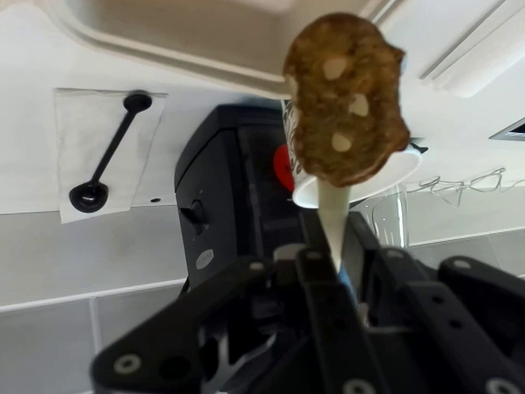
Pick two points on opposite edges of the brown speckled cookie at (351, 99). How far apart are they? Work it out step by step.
True size: about 3.5 cm
Endpoints: (294, 103), (397, 96)
Size in the image = sqrt((397 - 294)^2 + (103 - 96)^2) = 103 px
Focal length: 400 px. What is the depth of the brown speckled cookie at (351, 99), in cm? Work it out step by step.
Distance = focal length * true size / size in the image = 400 * 3.5 / 103 = 13.6 cm
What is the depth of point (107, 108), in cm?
31.6
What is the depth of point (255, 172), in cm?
32.7
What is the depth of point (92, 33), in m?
0.20
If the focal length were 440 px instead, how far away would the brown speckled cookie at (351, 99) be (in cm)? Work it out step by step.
Distance = focal length * true size / size in the image = 440 * 3.5 / 103 = 15.0 cm
